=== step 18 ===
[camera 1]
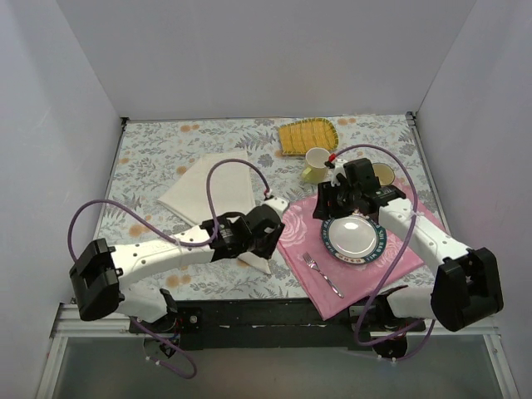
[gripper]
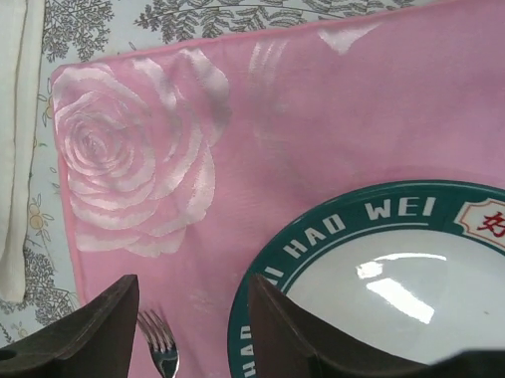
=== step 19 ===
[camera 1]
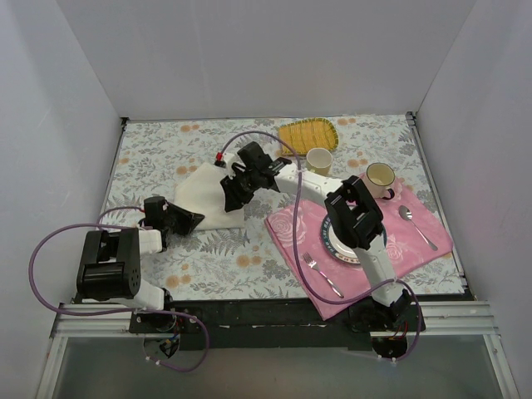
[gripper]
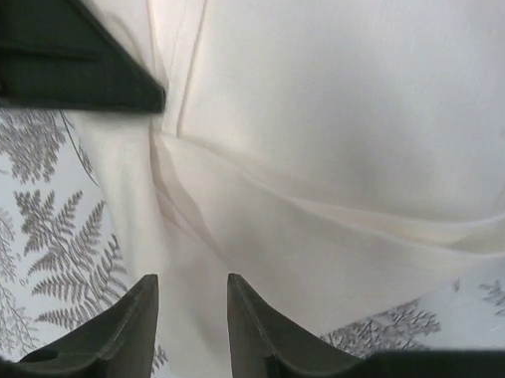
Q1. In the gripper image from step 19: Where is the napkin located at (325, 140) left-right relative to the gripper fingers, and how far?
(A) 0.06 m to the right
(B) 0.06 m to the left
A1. A

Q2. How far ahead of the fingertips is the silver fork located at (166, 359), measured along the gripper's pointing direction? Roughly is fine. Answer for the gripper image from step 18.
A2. 0.03 m

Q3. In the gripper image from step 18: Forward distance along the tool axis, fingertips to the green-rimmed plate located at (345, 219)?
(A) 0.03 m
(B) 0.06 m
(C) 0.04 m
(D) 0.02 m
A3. B

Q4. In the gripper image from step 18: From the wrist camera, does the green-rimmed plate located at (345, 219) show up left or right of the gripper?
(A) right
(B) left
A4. A

